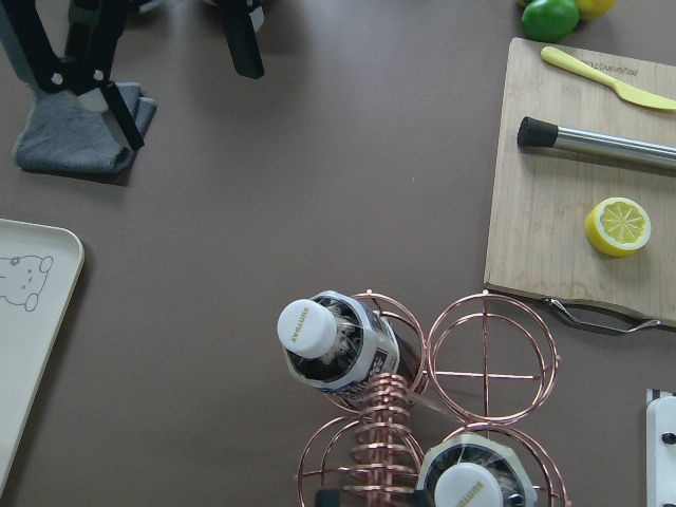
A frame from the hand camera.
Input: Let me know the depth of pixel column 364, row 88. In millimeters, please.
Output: 597 mm.
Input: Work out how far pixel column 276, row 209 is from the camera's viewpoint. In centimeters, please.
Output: 53.7 cm.
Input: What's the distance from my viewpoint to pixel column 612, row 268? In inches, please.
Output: 20.0 in.
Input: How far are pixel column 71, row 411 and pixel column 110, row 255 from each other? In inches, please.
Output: 6.2 in.
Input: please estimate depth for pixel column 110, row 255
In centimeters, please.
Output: 51.5 cm.
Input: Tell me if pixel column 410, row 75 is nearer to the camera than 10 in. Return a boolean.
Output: False
